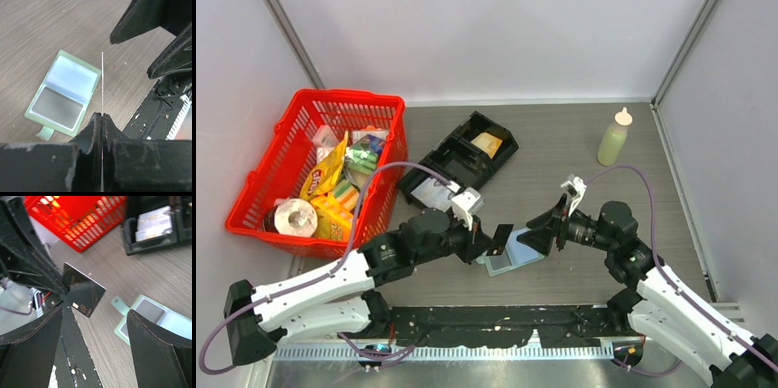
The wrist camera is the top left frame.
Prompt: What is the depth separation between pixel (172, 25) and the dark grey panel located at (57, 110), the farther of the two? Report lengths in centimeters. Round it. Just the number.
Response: 13

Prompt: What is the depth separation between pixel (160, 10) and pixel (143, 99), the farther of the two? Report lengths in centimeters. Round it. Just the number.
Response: 21

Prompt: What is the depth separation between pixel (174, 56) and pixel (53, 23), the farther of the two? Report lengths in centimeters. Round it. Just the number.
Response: 22

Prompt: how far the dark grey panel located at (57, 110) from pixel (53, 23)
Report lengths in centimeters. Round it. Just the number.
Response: 19

